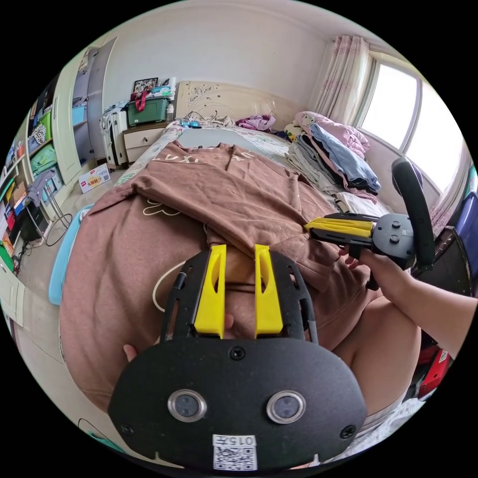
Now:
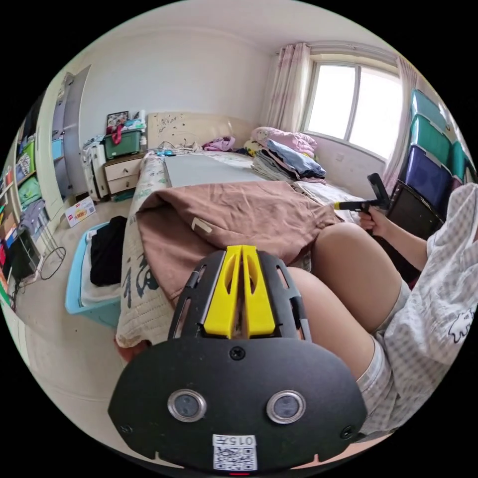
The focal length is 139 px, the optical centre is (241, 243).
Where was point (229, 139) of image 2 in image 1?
[269, 118]
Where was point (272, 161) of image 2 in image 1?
[314, 153]
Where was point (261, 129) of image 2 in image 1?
[307, 113]
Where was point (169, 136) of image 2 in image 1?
[200, 106]
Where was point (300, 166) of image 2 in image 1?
[352, 170]
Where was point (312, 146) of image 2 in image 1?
[365, 147]
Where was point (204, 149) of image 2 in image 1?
[238, 124]
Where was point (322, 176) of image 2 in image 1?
[376, 191]
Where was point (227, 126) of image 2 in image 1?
[269, 104]
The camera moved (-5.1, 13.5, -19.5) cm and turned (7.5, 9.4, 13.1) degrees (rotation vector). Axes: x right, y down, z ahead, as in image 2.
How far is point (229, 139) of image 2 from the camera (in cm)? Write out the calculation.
In image 1: (269, 118)
Lens distortion: too large to triangulate
Estimated depth: about 175.2 cm
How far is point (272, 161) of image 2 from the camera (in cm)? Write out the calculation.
In image 1: (314, 153)
Lens distortion: too large to triangulate
Estimated depth: about 80.7 cm
